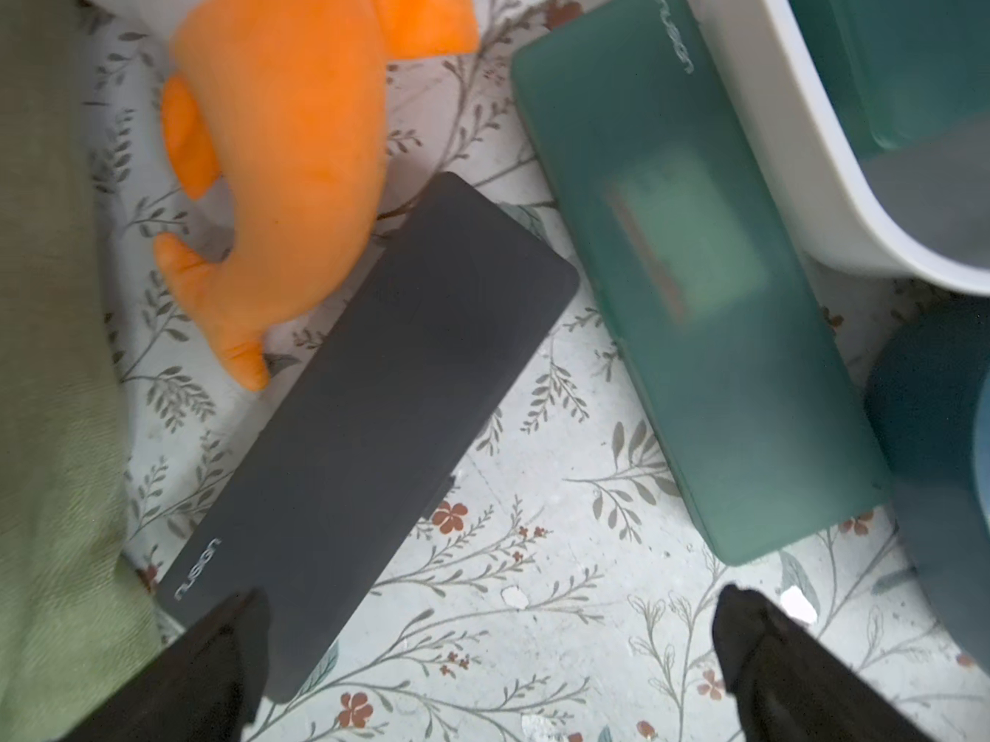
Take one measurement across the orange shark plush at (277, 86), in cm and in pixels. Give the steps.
Real size ≈ 12.2 cm
Edges: (163, 133), (472, 7)
Size in pixels = √((472 - 163)² + (133 - 7)²) = 334 px
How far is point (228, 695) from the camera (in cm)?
8.2
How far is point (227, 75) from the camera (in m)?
0.147
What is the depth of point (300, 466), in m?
0.191
